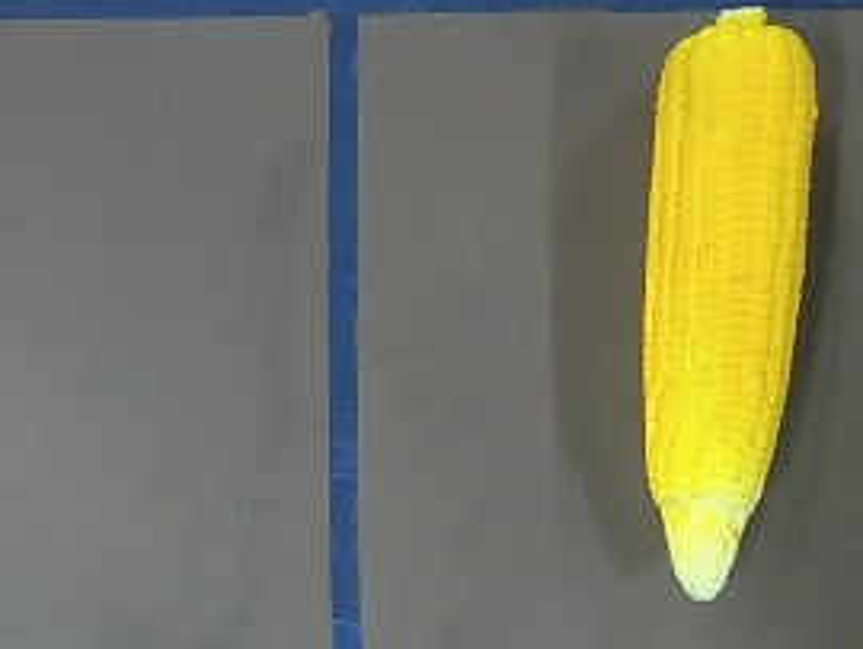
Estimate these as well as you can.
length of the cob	0.188 m
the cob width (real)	0.047 m
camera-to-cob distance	0.459 m
